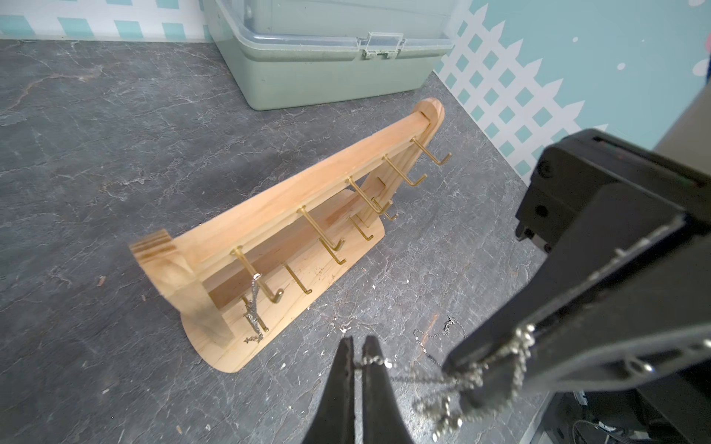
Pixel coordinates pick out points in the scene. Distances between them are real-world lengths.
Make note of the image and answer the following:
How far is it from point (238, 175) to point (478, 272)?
0.384 m

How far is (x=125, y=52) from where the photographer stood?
356mm

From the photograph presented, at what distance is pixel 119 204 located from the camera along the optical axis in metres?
0.265

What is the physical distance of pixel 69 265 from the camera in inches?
8.99

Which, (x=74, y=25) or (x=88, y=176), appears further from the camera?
(x=74, y=25)

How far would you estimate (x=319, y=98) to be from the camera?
43.0cm

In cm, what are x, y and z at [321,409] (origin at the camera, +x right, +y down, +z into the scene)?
(-0.9, 4.6, 6.3)

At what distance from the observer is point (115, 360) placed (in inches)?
8.29

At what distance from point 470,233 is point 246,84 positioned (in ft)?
1.356

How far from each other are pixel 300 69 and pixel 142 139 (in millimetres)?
217

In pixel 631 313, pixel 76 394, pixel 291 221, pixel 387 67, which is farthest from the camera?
pixel 387 67

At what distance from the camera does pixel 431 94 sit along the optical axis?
0.612 metres

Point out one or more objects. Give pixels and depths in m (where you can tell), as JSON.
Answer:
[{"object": "necklace", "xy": [420, 380]}, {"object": "grey-green box", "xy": [326, 69], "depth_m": 0.376}, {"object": "table", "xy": [115, 154], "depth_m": 0.288}, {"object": "jewelry display stand", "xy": [293, 215], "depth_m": 0.138}, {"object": "gold hooks", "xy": [321, 234]}]

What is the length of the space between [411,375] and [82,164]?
1.405ft

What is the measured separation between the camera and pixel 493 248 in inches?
17.08

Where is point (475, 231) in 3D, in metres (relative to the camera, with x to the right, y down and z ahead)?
(0.206, 0.027, 0.438)

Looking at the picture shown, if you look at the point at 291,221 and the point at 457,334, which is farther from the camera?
the point at 457,334

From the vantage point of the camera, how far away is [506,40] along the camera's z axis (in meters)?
0.579
